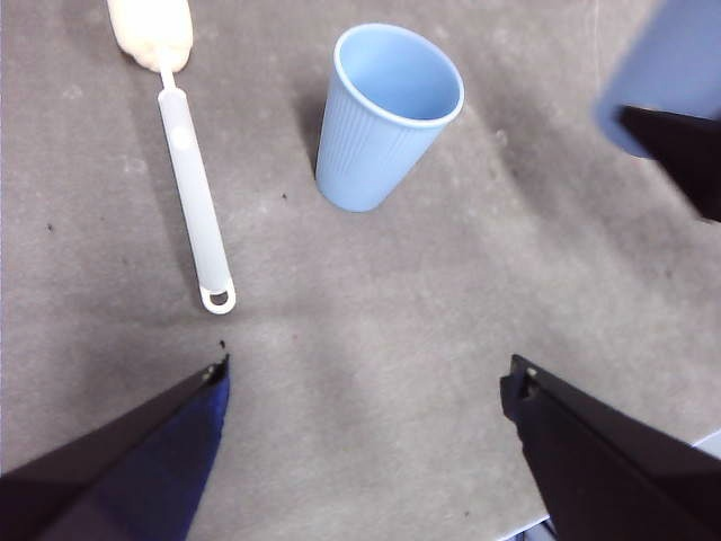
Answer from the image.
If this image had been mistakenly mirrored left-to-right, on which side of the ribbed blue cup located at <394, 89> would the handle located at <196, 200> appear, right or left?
Right.

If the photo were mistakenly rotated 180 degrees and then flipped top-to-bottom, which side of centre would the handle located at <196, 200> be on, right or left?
Right.

